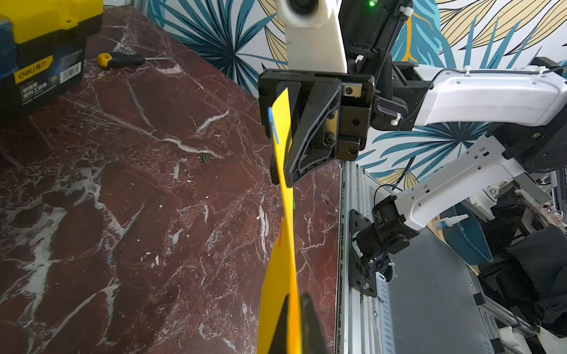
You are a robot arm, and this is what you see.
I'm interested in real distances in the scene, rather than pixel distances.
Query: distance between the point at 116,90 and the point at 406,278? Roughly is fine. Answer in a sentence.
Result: Measured in 3D, the distance from the point at 116,90 to the point at 406,278 is 0.75 m.
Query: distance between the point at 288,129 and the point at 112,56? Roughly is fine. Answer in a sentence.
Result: Measured in 3D, the distance from the point at 288,129 to the point at 112,56 is 0.48 m.
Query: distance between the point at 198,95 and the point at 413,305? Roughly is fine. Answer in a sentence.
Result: Measured in 3D, the distance from the point at 198,95 to the point at 413,305 is 0.69 m.
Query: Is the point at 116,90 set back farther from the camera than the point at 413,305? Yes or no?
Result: no
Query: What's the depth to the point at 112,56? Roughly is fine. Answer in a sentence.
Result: From the viewpoint of this photo, the point at 112,56 is 0.47 m away.
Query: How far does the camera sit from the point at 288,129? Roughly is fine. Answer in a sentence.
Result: The point at 288,129 has a depth from the camera of 0.16 m.
